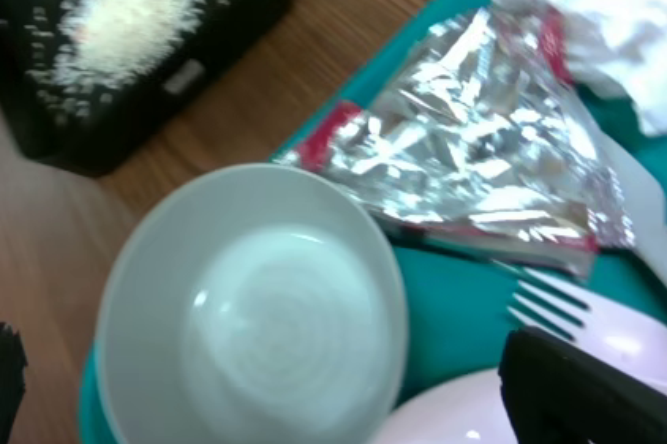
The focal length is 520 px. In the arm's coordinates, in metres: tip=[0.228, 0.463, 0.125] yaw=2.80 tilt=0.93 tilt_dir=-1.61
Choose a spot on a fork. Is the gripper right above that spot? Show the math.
Fork: pixel (625, 338)
Spot straight below the gripper: (375, 381)
Gap right in the image ≈ 0.085 m
Gap up in the image ≈ 0.012 m
Image right, in the arm's axes = (cos(yaw), sin(yaw)) = (cos(2.80), sin(2.80)) = (-0.942, 0.335)
Image up, in the arm's axes = (-sin(yaw), cos(yaw)) = (-0.335, -0.942)
Move = gap right × image right + gap up × image up = 0.085 × (-0.942, 0.335) + 0.012 × (-0.335, -0.942) = (-0.084, 0.017) m
New position = tip + move = (0.228, 0.463) + (-0.084, 0.017) = (0.144, 0.480) m
Distance to move = √((-0.084)² + 0.017²) = 0.086 m
Lined up (within 0.02 m)? 0.086 ≥ 0.02, so no
